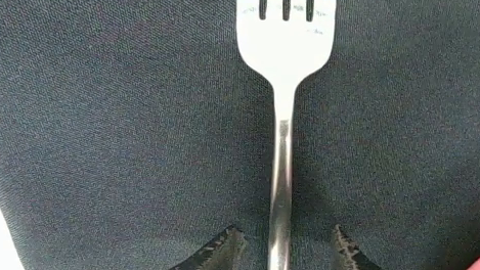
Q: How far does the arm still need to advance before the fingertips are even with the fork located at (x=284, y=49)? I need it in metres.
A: 0.016 metres
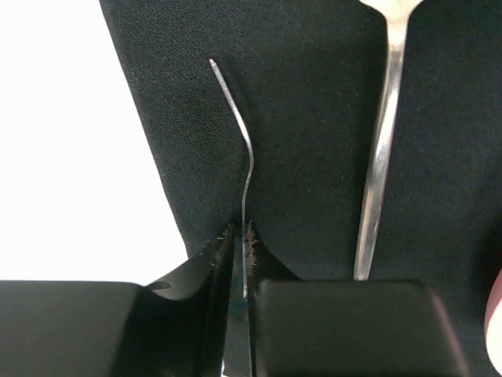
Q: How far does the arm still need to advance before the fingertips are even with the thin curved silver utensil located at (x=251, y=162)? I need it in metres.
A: 0.008 metres
